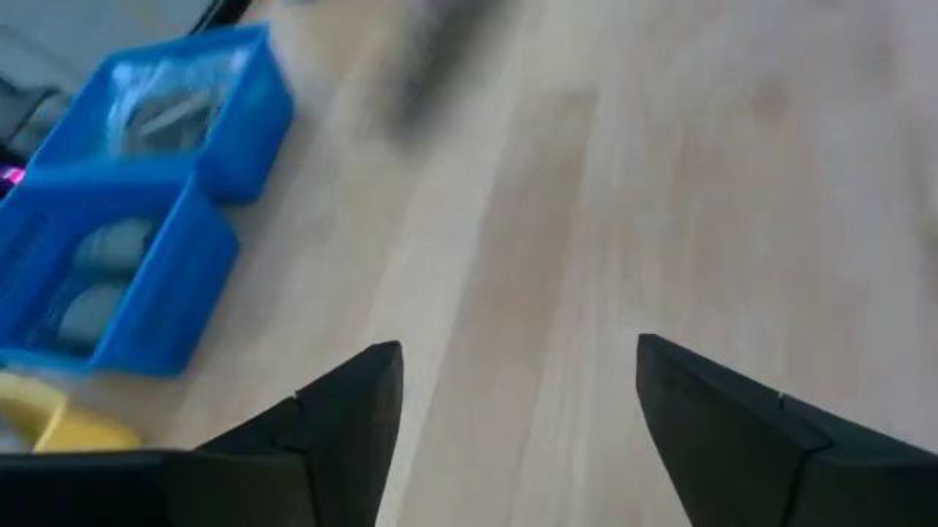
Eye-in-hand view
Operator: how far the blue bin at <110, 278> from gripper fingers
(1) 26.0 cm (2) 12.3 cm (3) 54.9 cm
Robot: (1) 26.0 cm
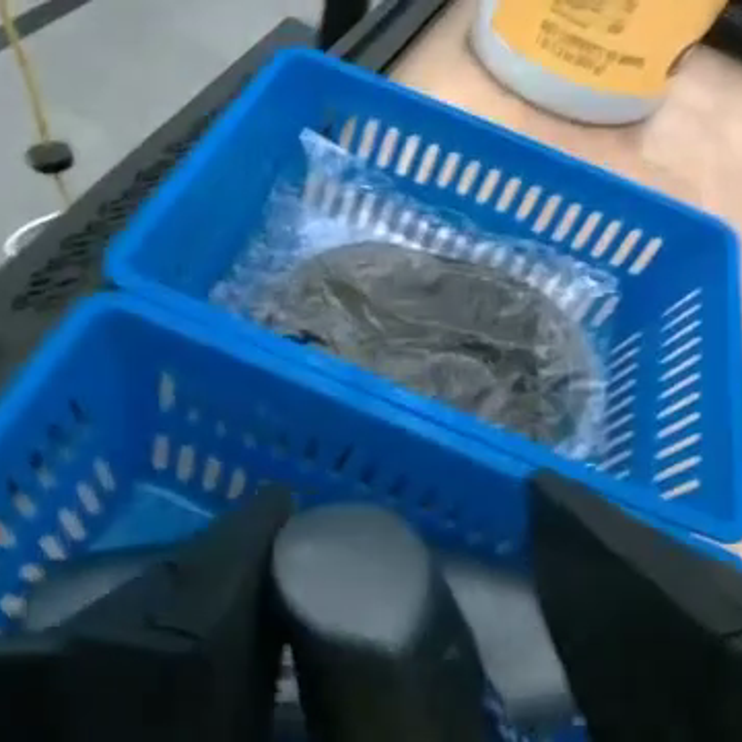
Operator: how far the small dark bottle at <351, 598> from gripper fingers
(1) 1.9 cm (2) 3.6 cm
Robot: (2) 3.6 cm
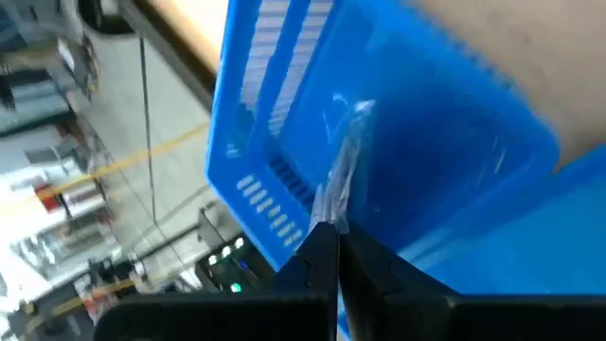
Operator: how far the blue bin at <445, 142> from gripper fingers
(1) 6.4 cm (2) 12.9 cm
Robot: (1) 6.4 cm
